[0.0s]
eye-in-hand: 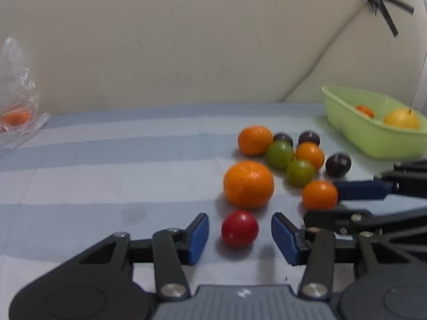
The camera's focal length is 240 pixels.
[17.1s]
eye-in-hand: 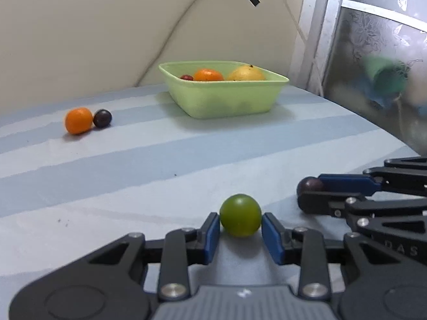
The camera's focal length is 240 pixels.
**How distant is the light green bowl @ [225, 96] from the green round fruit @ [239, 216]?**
About 19.0 cm apart.

